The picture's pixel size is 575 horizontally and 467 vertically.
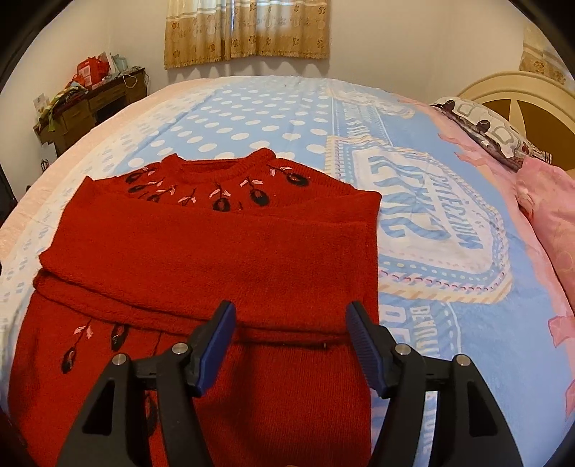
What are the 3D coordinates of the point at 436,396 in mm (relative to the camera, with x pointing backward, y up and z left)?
(-105, -105, -103)

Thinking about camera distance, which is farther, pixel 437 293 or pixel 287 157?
pixel 287 157

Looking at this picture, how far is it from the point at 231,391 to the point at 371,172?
288mm

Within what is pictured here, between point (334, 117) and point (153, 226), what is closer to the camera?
point (153, 226)

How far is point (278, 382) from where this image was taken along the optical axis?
114mm

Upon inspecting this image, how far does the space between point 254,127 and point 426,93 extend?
1.864 metres

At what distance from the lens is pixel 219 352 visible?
0.084 m

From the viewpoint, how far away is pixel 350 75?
1.268 metres

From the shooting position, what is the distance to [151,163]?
262 mm

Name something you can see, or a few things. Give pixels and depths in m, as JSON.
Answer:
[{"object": "bed", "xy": [273, 108], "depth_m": 0.427}, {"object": "red sweater", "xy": [201, 266], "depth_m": 0.157}]

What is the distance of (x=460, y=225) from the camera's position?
0.740ft

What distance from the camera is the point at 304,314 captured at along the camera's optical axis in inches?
5.24

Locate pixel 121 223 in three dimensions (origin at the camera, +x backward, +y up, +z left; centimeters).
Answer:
(-18.3, 2.7, 18.1)

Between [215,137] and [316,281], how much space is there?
0.309 m

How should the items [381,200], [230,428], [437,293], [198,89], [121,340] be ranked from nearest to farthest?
[230,428]
[121,340]
[437,293]
[381,200]
[198,89]

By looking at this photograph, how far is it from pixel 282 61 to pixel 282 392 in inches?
71.50

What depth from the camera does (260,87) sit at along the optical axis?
58.5 centimetres

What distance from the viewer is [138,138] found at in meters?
0.353
